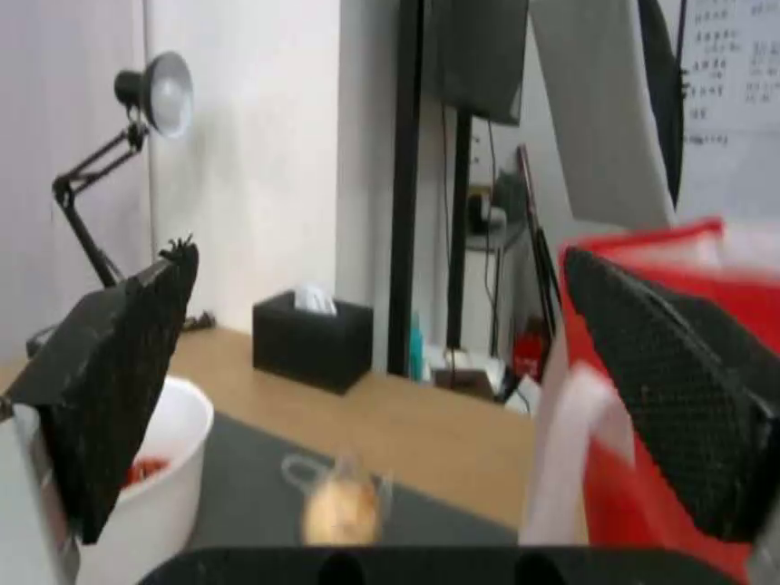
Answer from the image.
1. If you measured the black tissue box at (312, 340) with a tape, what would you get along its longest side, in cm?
About 23.5 cm.
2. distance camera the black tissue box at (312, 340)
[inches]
About 31.0 in.
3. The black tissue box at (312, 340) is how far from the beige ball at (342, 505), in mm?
About 360 mm.
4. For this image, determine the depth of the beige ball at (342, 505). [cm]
About 44.1 cm.
